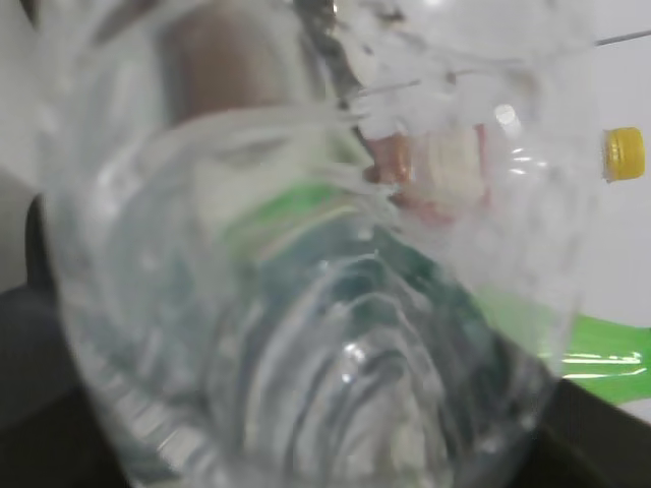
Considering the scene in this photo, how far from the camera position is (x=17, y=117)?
0.181 m

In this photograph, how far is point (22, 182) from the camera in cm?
18.0

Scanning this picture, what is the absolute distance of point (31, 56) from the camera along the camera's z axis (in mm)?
190

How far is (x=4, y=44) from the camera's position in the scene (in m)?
0.179

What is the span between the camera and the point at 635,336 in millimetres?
191

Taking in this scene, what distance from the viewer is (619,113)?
32.2 cm

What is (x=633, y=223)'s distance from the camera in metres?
0.313

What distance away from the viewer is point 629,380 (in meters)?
0.189
